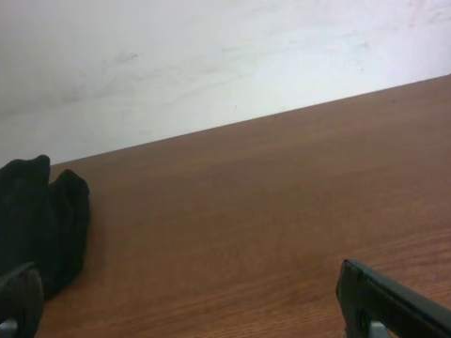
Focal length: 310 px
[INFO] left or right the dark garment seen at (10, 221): left
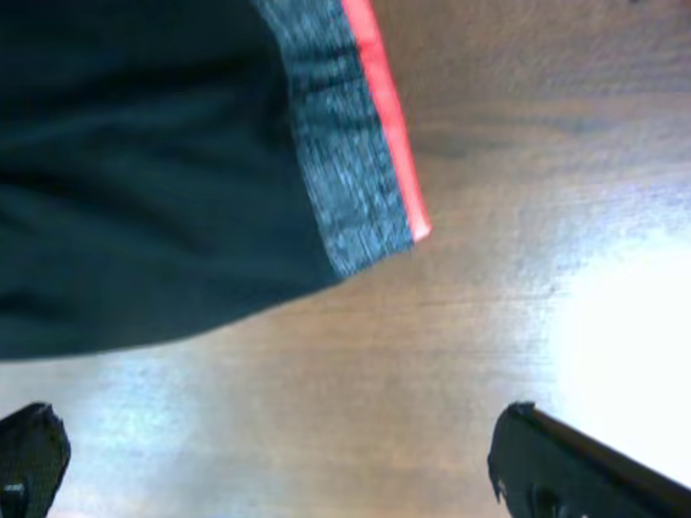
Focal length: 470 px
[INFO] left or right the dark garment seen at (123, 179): left
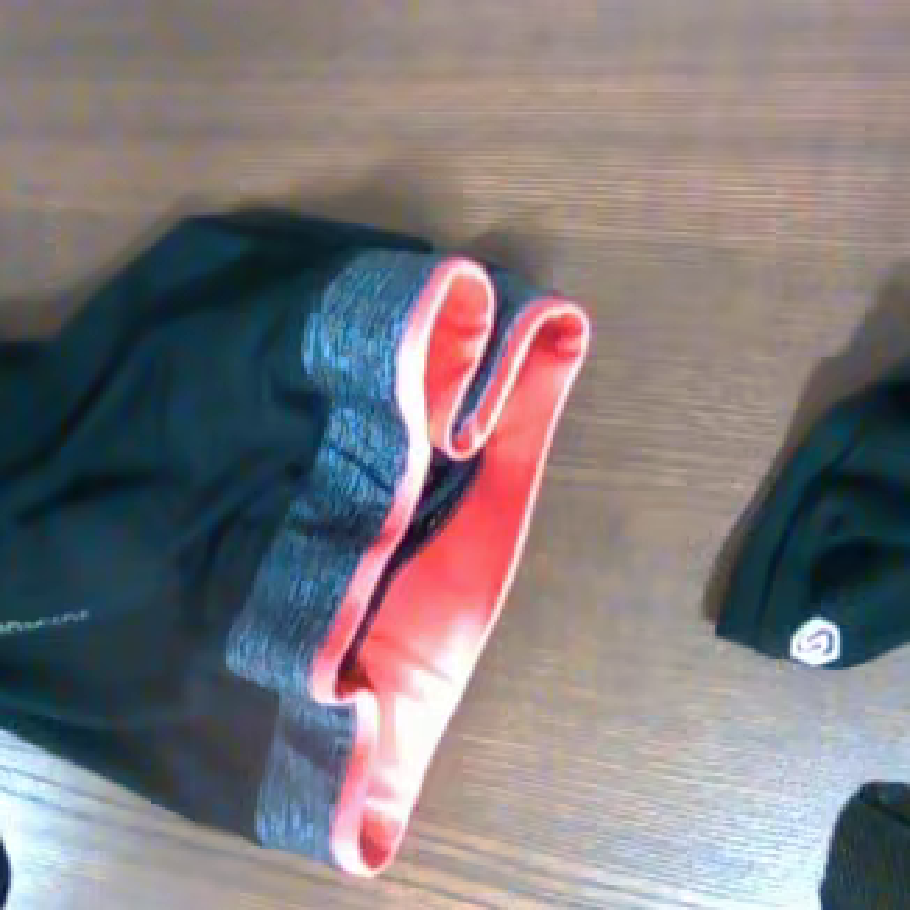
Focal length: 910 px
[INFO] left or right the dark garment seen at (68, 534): left
